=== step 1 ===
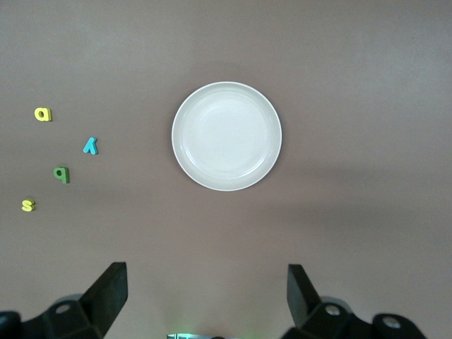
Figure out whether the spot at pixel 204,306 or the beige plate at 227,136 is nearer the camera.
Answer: beige plate at 227,136
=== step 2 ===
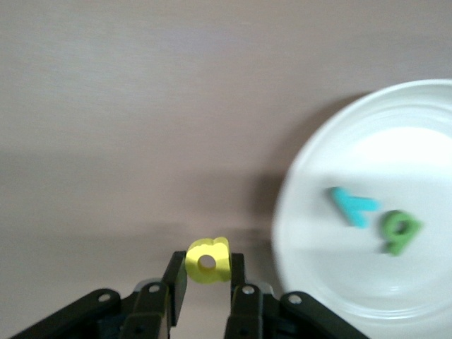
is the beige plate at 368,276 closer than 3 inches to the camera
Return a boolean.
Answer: false
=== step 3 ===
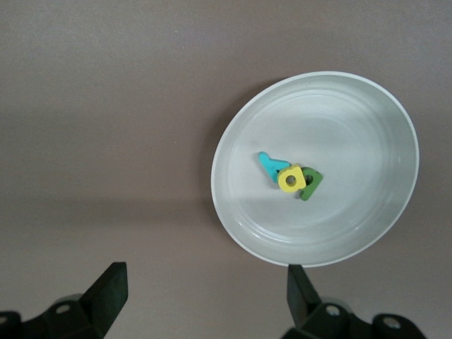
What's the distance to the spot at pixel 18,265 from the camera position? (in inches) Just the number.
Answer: 12.2
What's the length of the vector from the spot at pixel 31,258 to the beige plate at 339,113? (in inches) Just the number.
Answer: 14.4
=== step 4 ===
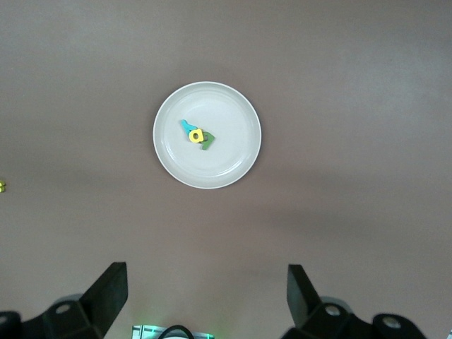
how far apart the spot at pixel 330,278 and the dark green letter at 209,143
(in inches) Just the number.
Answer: 16.1
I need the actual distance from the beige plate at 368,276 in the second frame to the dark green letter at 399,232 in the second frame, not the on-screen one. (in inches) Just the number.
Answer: 1.7
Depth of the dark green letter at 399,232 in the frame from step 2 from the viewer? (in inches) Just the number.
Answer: 8.0
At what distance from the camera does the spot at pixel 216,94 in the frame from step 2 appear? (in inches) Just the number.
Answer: 7.6
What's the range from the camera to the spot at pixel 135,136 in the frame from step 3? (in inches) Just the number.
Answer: 10.4
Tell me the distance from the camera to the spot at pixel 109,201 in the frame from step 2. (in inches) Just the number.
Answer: 8.0
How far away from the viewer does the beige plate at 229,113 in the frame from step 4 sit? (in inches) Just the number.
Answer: 20.0
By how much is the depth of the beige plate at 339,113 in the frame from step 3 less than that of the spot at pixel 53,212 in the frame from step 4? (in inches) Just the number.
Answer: 12.1
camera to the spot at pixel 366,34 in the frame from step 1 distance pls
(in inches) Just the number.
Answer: 18.2
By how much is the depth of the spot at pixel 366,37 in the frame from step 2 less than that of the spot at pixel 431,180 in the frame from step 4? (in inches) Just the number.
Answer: 14.4
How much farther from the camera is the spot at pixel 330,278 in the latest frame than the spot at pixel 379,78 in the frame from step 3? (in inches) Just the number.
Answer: 14.3
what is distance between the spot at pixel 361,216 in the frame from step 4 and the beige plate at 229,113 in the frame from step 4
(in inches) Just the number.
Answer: 13.8
